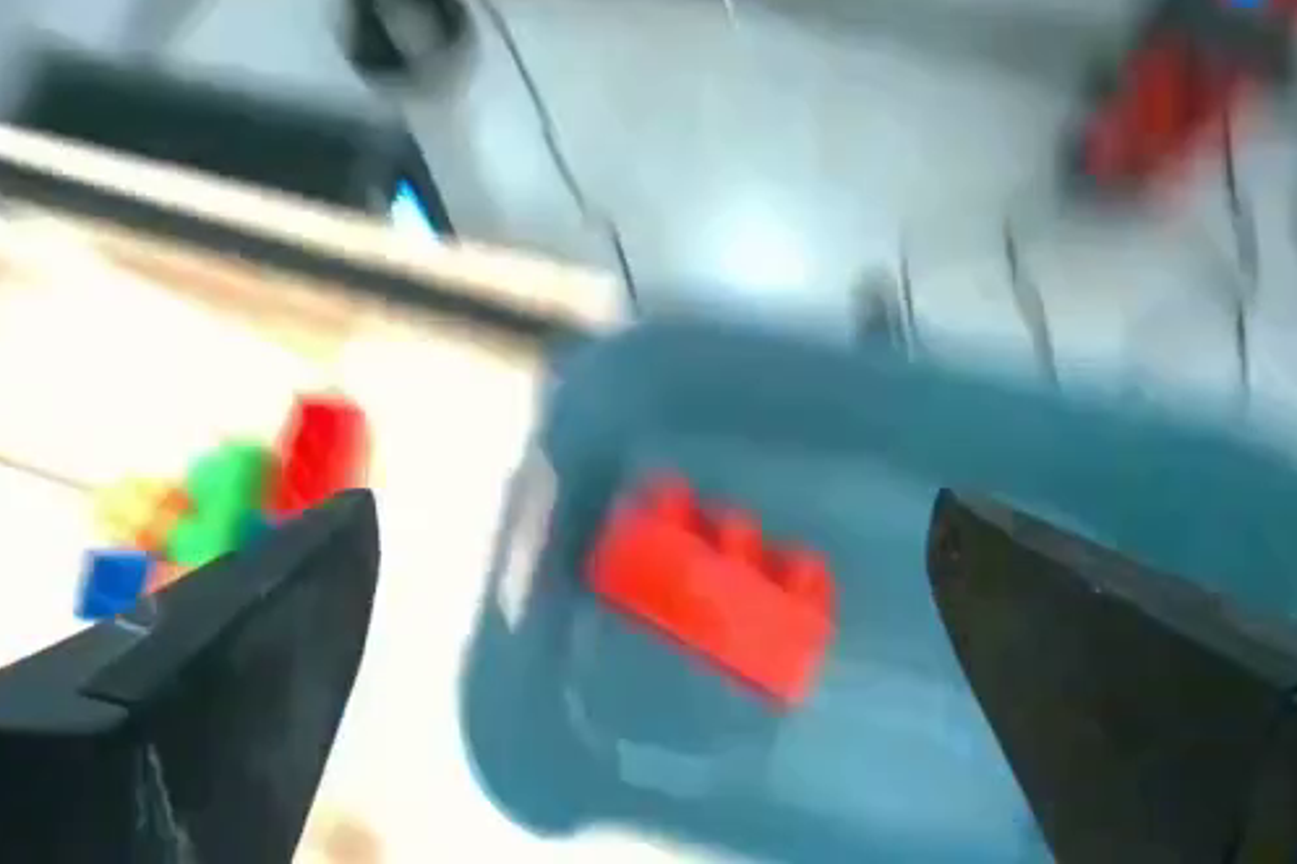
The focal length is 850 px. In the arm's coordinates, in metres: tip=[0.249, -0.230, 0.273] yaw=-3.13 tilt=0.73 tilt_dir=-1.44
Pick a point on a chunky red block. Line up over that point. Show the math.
Chunky red block: at (726, 591)
Spot straight below the gripper: (686, 650)
Error right in the image ≈ 0.017 m
Error up in the image ≈ 0.023 m
Image right, in the arm's axes = (cos(yaw), sin(yaw)) = (cos(-3.13), sin(-3.13)) = (-1.000, -0.012)
Image up, in the arm's axes = (-sin(yaw), cos(yaw)) = (0.012, -1.000)
Move = error right × image right + error up × image up = 0.017 × (-1.000, -0.012) + 0.023 × (0.012, -1.000) = (-0.017, -0.023) m
New position = tip + move = (0.249, -0.230) + (-0.017, -0.023) = (0.232, -0.253) m
Length of the move = √((-0.017)² + (-0.023)²) = 0.029 m
Already lined up (within 0.02 m)? 0.029 ≥ 0.02, so no
